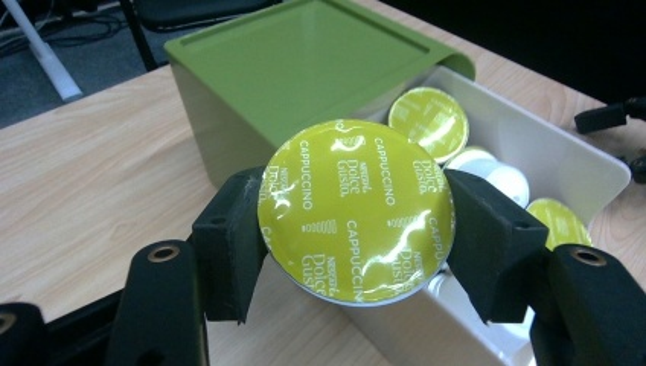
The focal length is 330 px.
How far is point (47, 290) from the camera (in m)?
0.230
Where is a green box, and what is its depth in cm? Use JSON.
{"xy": [281, 70], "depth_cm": 19.2}
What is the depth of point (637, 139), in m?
0.355
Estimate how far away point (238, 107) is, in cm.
16.4
